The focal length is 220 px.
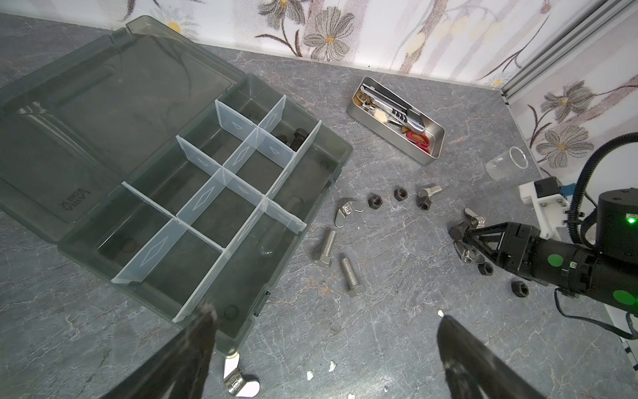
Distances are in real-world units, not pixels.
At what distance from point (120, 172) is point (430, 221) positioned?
477 mm

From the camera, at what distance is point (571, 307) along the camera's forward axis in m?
0.441

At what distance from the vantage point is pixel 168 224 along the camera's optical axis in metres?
0.236

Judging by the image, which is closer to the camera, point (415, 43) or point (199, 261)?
point (199, 261)

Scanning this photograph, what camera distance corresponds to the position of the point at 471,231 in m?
0.398

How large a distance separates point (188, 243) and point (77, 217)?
4.32 inches

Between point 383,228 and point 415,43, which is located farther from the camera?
point 415,43

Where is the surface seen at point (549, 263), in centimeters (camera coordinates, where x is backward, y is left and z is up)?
(-29.5, -29.5, -8.2)

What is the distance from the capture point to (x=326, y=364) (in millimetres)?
283

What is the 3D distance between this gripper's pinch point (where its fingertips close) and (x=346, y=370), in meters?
0.251

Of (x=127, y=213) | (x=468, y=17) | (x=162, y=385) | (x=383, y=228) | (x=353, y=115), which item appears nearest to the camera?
(x=162, y=385)

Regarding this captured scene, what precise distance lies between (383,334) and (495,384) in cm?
29.0

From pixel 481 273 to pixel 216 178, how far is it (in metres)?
0.461

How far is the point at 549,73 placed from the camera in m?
0.606

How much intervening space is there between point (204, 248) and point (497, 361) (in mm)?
301

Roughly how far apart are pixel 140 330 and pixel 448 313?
418 millimetres

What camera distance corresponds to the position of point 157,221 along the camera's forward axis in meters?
0.279

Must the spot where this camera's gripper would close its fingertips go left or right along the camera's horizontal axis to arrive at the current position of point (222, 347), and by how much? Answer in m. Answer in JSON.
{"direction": "left", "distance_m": 0.103}

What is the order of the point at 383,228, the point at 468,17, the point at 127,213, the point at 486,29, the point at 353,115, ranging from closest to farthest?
the point at 127,213, the point at 383,228, the point at 353,115, the point at 468,17, the point at 486,29

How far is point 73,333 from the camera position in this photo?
227 mm

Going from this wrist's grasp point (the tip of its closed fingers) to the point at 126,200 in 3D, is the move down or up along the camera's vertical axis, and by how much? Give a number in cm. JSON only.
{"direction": "up", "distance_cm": 4.7}

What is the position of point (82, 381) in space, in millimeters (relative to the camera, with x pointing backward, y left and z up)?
(-217, 238, -169)

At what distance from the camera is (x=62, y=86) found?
298 mm

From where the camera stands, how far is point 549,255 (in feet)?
0.977

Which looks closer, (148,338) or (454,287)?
(148,338)

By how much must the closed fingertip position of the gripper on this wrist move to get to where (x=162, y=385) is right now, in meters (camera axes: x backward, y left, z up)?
(0.028, 0.048, -0.001)

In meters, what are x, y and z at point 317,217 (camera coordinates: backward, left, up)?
(-0.347, 0.013, -0.030)
